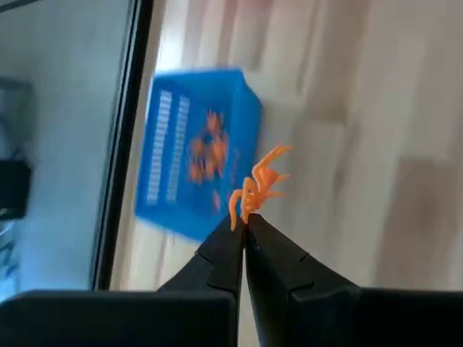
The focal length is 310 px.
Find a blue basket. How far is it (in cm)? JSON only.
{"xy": [177, 203], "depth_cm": 34.7}
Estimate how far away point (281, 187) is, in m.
0.290
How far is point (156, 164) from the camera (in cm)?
32.5
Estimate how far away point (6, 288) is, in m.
2.822
